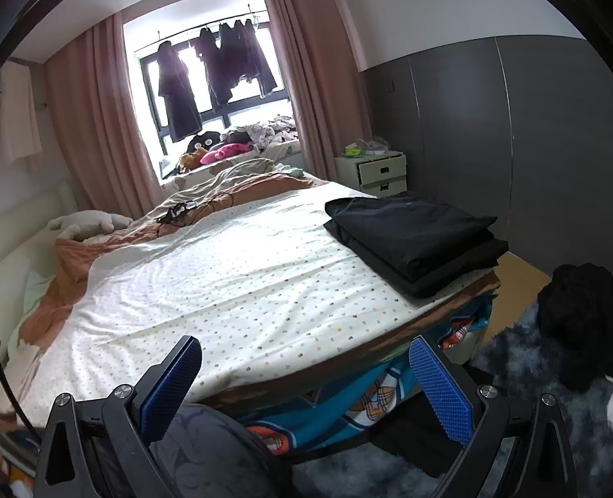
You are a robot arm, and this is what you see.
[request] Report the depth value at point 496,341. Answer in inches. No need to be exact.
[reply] I'd say 25 inches.
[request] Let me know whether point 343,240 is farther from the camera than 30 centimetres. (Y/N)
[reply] Y
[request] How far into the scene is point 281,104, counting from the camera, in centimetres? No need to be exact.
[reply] 248 centimetres from the camera.
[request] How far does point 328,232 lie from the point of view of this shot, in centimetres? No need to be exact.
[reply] 69 centimetres.
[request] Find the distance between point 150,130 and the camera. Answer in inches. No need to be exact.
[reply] Its depth is about 83 inches.
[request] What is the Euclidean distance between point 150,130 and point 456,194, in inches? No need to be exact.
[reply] Approximately 112 inches.
